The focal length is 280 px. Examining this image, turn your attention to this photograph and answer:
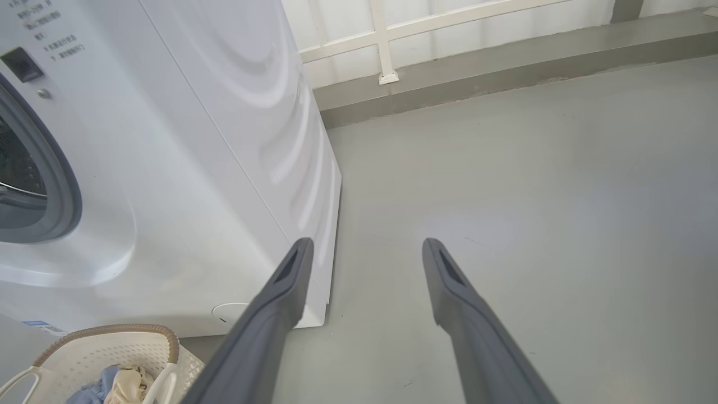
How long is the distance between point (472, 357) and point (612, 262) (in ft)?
1.63

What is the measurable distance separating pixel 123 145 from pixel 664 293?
63.9 centimetres

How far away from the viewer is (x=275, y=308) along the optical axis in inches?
2.80

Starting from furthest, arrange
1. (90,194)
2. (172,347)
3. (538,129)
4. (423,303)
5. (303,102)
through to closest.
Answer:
(538,129) > (303,102) > (423,303) > (172,347) > (90,194)

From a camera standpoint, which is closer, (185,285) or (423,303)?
(185,285)

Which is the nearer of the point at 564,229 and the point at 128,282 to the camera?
the point at 128,282

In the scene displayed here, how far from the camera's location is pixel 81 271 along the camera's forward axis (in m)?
0.36

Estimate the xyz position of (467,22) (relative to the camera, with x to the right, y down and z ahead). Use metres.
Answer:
(0.335, -0.549, 0.843)

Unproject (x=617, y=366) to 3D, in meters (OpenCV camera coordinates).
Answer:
(0.310, 0.200, 0.315)

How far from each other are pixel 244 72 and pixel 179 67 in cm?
10.7

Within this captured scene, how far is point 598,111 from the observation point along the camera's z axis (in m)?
0.67

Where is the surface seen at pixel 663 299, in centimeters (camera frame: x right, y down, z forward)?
(40.8, 13.5, 34.9)

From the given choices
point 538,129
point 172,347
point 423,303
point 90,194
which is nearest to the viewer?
point 90,194

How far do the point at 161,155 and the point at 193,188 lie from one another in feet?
0.12

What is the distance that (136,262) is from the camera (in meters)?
0.32

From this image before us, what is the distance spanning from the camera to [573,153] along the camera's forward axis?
1.933 feet

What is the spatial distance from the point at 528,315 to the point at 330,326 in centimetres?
29.7

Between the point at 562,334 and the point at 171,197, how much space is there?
488mm

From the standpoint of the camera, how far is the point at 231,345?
0.203 feet

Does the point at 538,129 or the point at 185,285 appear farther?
the point at 538,129

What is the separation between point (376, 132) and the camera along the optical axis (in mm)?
873

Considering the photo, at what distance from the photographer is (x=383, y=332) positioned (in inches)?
16.62

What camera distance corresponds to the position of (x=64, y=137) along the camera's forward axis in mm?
228
